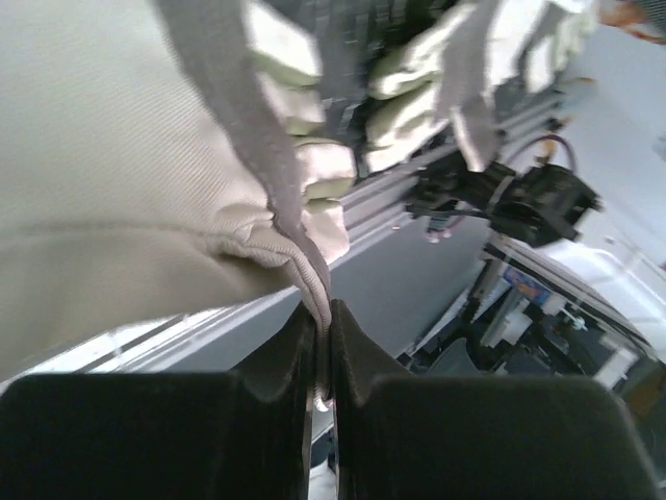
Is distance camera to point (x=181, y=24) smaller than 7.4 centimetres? No
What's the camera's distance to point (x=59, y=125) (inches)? It's about 6.1 inches away.
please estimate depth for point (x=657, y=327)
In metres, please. The depth is 0.428 metres.
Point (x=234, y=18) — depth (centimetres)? The camera is 18.8 centimetres from point (x=234, y=18).
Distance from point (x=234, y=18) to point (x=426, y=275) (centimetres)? Somewhere around 55.1 centimetres.
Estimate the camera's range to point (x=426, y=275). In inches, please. 26.6 inches.
